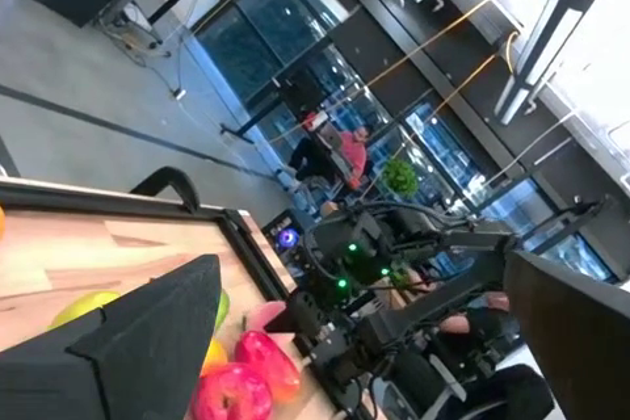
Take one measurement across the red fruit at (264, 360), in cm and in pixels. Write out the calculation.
Physical span: about 11.0 cm
Endpoints: (241, 335), (296, 394)
Span in the image = sqrt((296 - 241)^2 + (394 - 335)^2) = 81 px
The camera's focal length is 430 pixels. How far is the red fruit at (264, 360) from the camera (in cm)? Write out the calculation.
Depth = focal length * physical span / span in the image = 430 * 11.0 / 81 = 58.4 cm
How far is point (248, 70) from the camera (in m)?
4.82
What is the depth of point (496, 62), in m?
4.45
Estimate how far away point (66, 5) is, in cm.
290.3
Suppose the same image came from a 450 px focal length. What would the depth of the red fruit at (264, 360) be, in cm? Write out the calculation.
Depth = focal length * physical span / span in the image = 450 * 11.0 / 81 = 61.1 cm
